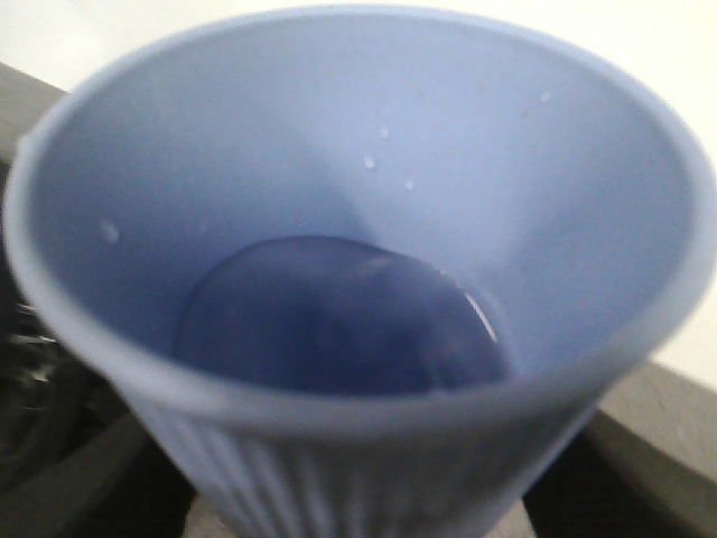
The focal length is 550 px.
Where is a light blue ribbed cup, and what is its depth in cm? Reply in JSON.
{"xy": [474, 146], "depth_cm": 12.2}
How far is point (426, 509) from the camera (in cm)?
7.1
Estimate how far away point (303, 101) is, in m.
0.12
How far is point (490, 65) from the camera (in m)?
0.11
